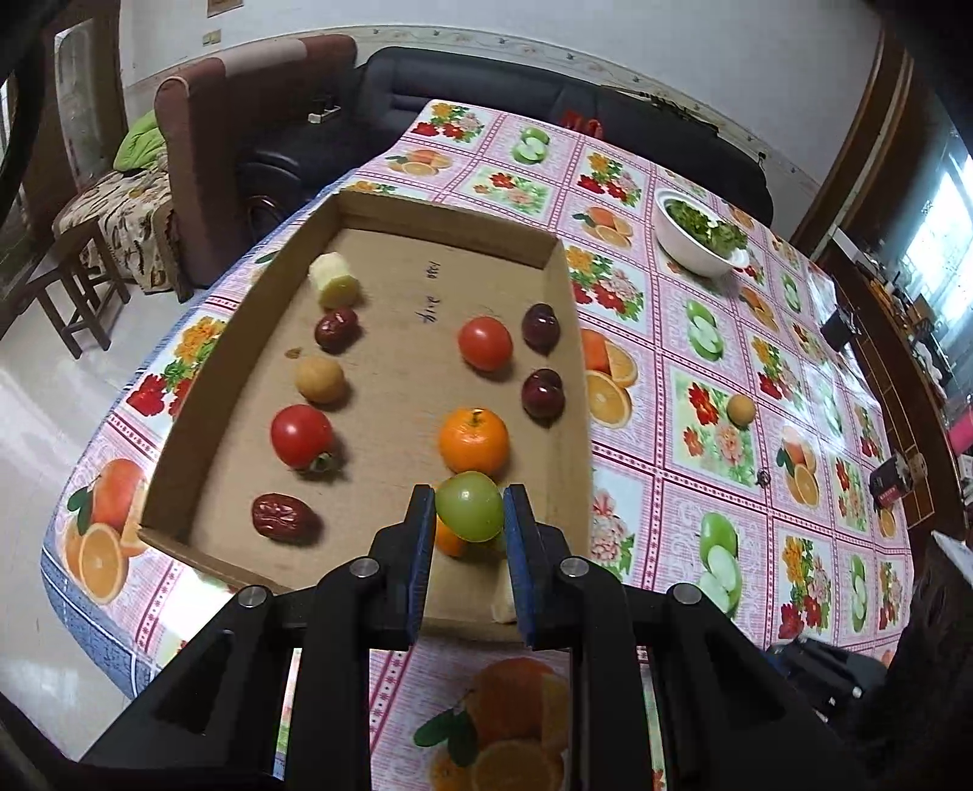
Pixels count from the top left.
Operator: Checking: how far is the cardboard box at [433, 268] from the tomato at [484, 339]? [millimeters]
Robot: 106 mm
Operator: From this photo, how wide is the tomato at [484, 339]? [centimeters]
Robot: 3 cm
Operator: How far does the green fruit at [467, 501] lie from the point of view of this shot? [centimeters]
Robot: 11 cm
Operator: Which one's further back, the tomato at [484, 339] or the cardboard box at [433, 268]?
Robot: the cardboard box
